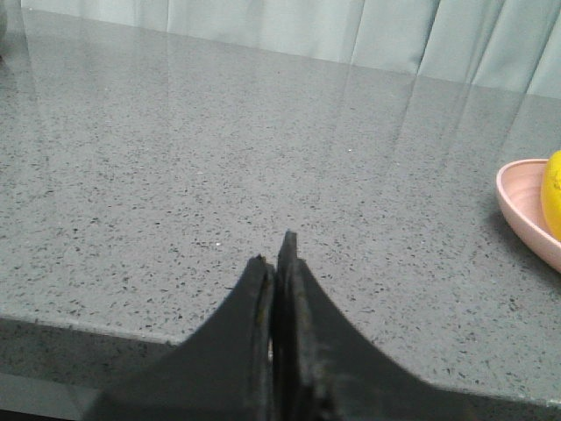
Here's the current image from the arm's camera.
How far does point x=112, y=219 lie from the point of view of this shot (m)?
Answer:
0.250 m
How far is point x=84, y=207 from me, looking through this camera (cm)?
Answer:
25.6 cm
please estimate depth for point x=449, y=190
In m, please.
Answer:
0.351 m
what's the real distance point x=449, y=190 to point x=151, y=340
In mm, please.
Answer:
263 mm
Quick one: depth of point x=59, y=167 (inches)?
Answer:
11.5 in
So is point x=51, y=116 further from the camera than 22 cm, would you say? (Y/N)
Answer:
Y
